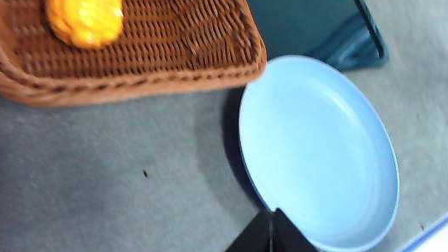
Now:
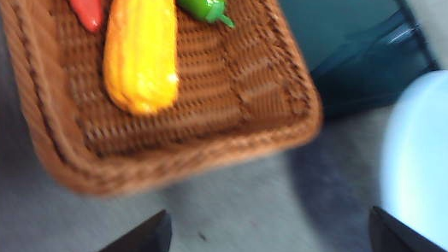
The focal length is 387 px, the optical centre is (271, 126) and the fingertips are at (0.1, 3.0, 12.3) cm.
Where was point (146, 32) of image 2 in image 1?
out of view
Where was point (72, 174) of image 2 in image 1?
[9, 82]
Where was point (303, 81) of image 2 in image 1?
[250, 29]
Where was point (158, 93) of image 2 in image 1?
[102, 23]
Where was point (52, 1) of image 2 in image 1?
out of view
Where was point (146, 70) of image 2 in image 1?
out of view
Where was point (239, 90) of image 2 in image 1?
[188, 41]
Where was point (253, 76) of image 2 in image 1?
[202, 27]
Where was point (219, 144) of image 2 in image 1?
[164, 74]
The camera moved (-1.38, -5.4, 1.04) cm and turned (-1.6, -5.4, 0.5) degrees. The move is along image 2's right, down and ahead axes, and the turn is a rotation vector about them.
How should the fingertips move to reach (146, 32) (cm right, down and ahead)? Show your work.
Match in image 1: out of view, so can't triangulate
Depth by eye ≈ 26.8 cm
Right of the camera = (x - centre x) · depth / focal length = (146 - 271) · 26.8 / 387 = -8.7 cm
Down from the camera = (y - centre y) · depth / focal length = (32 - 126) · 26.8 / 387 = -6.5 cm
Offset = (right, down, depth) - fingertips = (-8.7, -6.5, 26.8) - (0.1, 3.0, 12.3) = (-8.8, -9.5, 14.5) cm
Would the fingertips close on that exact spot? no
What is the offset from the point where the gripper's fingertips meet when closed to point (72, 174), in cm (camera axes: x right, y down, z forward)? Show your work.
Match in image 1: (9, 82)
Lens distortion: small
Without the rotation = (9, 82) rotated by (1.6, 5.4, -0.5) degrees = (58, 76)
Parallax in y = 76 - 174 = -98 px
Pixels from centre = 76 - 126 = -50 px
Depth = (focal length · move down - pixels from centre · move ahead) / parallax = (387 · (-5.4) - (-50) · 1.04) / (-98) = (-2089.8 - (-52)) / (-98) = -2037.8 / (-98) = 20.8 cm
Right of the camera = (x - centre x) · depth / focal length = (72 - 271) · 20.8 / 387 = -10.7 cm
Down from the camera = (y - centre y) · depth / focal length = (174 - 126) · 20.8 / 387 = 2.6 cm
Offset = (right, down, depth) - fingertips = (-10.7, 2.6, 20.8) - (0.1, 3.0, 12.3) = (-10.8, -0.4, 8.5) cm
Would the fingertips close on that exact spot? no
